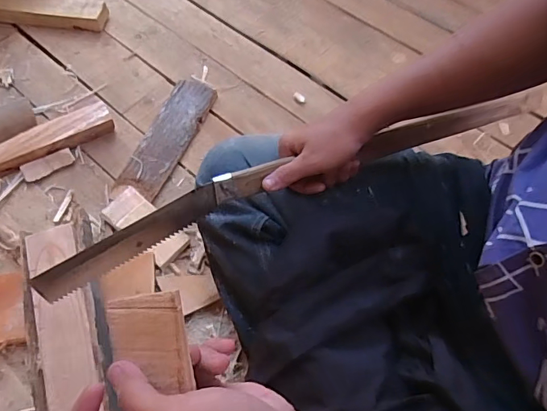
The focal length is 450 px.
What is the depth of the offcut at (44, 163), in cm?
72.1
